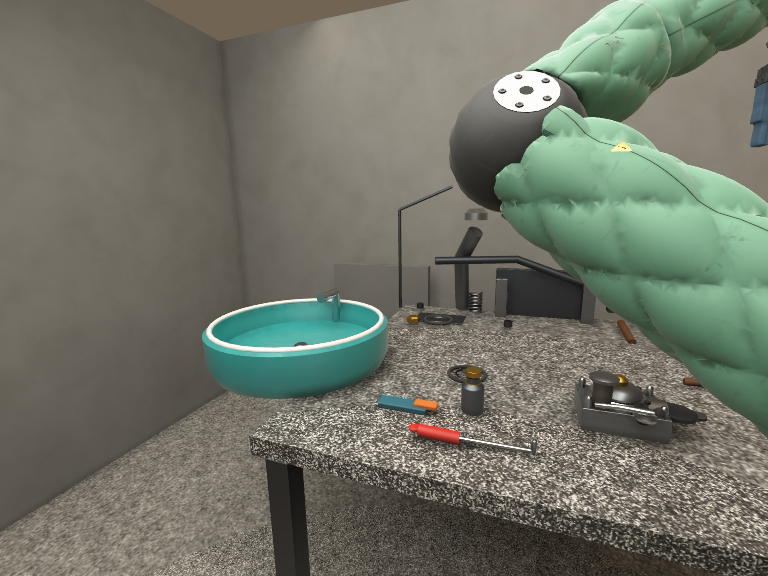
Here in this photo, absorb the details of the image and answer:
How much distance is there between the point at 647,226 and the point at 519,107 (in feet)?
0.413

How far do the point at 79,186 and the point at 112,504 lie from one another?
4.825 ft

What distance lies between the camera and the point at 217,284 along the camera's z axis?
101.59 inches

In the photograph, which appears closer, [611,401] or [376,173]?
[611,401]

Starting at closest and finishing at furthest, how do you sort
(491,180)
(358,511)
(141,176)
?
(491,180) < (358,511) < (141,176)

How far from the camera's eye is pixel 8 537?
1.516 metres

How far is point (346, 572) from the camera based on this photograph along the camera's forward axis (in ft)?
4.414

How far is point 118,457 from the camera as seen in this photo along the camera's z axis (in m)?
1.993

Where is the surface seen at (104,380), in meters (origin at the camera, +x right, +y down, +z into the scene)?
(-1.430, 0.473, 1.903)

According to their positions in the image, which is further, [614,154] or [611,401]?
[611,401]

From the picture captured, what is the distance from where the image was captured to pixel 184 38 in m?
2.229

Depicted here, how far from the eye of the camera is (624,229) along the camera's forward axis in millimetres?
240

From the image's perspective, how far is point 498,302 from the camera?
1.726m

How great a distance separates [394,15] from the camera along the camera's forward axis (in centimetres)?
207.5

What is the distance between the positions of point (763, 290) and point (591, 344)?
1.320 metres

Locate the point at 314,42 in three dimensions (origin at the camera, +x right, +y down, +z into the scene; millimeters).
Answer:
(-423, -1494, 2262)

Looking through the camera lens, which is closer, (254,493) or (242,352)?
(242,352)

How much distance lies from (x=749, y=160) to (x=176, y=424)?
3.326 meters

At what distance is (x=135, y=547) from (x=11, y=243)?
1324 millimetres

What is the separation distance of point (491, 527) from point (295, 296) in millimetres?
1831

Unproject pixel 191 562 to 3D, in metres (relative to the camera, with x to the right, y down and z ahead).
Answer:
(-0.722, 1.029, 1.394)

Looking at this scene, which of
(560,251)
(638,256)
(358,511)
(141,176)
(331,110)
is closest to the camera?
(638,256)

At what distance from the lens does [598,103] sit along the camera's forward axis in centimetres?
32.3
